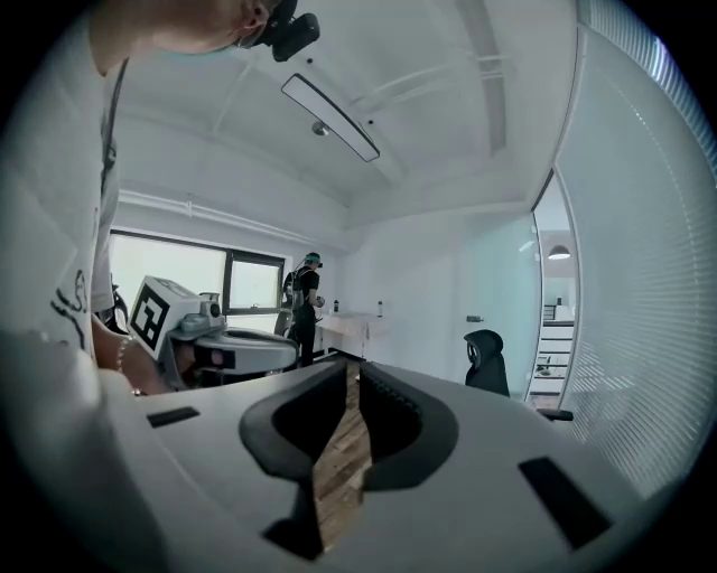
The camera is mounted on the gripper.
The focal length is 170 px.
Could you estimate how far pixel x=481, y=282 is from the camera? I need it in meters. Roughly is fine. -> ~1.83 meters
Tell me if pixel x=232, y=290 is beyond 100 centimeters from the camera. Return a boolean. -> true
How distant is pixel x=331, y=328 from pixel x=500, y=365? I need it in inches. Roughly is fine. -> ~86 inches
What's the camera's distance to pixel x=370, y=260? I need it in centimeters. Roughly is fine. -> ~290 centimeters
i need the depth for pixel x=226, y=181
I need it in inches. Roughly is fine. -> ~65 inches
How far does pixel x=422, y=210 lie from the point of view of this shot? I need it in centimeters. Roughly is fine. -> ~239 centimeters
